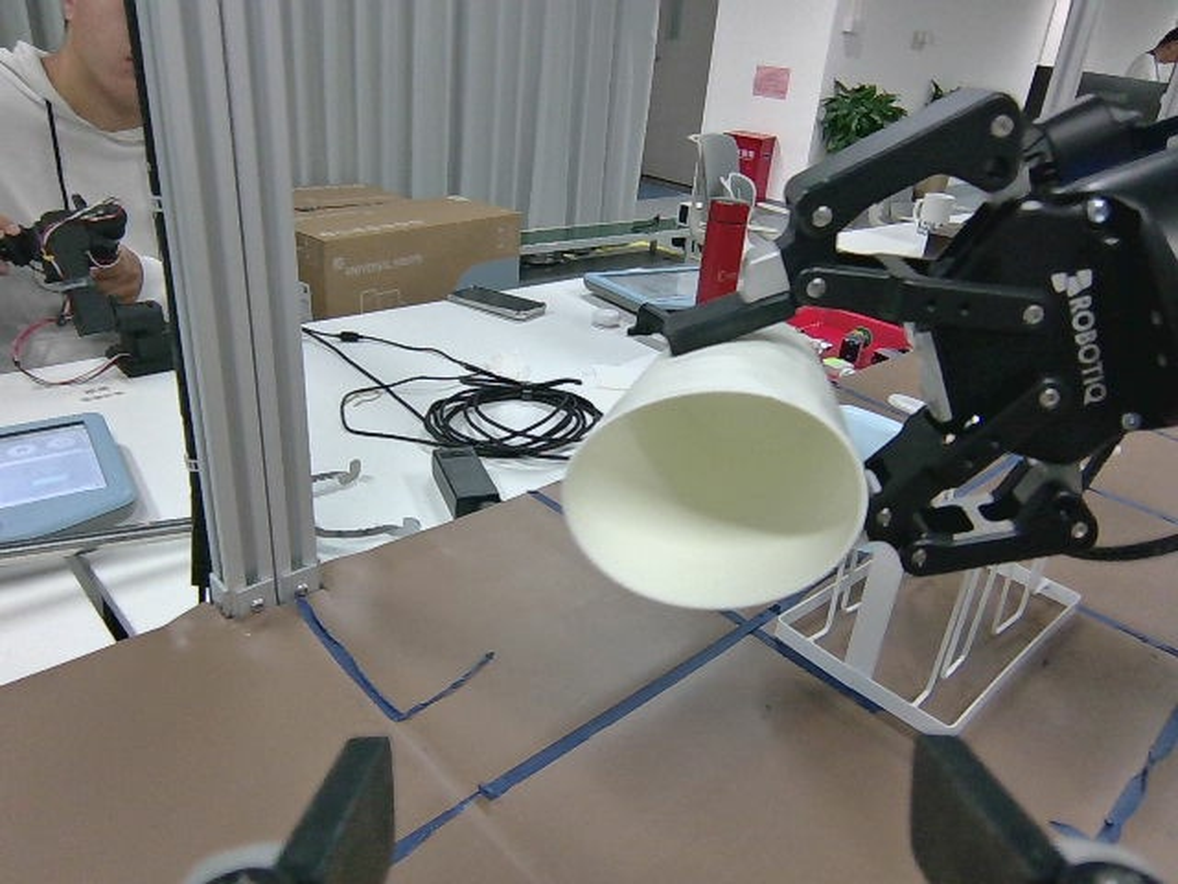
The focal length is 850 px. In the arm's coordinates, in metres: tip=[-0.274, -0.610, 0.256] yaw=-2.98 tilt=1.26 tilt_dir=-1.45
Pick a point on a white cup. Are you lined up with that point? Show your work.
White cup: at (713, 492)
Going straight down, the gripper lands: below the picture
Offset right in the picture ≈ 0.031 m
Offset up in the picture ≈ 0.139 m
Picture right, in the arm's axes = (cos(yaw), sin(yaw)) = (cos(-2.98), sin(-2.98)) = (-0.987, -0.161)
Picture up, in the arm's axes = (-sin(yaw), cos(yaw)) = (0.161, -0.987)
Move = offset right × picture right + offset up × picture up = 0.031 × (-0.987, -0.161) + 0.139 × (0.161, -0.987) = (-0.008, -0.142) m
Goal = tip + move = (-0.274, -0.610) + (-0.008, -0.142) = (-0.282, -0.752) m
Length of the move = √((-0.008)² + (-0.142)²) = 0.142 m
Lined up (within 0.02 m)? 0.142 ≥ 0.02, so no
